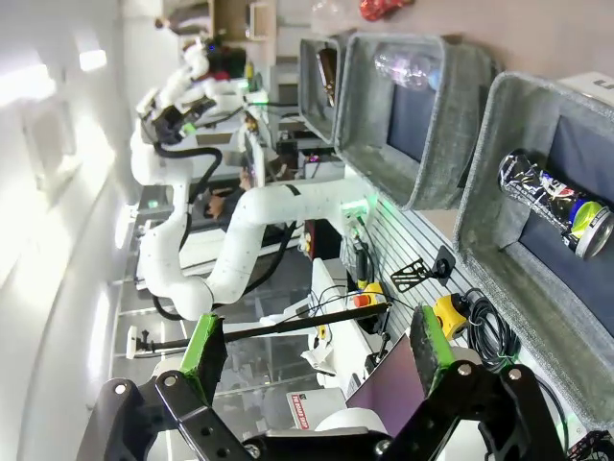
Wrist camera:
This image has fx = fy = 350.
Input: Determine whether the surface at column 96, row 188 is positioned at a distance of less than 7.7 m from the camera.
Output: Yes
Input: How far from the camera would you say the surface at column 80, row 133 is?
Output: 2.97 m
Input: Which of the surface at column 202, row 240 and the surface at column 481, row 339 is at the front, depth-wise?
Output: The surface at column 481, row 339
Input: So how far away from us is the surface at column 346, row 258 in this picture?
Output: 1.27 m
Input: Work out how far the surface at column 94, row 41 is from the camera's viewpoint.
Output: 3.15 m
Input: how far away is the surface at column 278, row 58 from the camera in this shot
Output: 2.52 m
